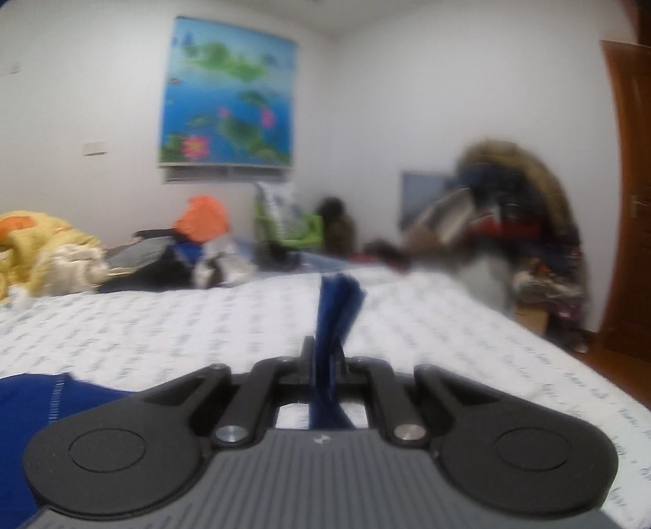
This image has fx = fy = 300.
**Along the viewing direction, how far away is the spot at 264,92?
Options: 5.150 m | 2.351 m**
2.351 m

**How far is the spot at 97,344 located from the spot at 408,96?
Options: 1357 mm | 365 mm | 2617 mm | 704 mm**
2617 mm

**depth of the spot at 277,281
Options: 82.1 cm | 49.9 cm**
82.1 cm

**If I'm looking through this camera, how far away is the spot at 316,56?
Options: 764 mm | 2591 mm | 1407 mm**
2591 mm

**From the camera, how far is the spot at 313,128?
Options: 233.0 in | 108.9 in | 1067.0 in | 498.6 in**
108.9 in

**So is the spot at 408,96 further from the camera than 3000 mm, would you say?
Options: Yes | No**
No

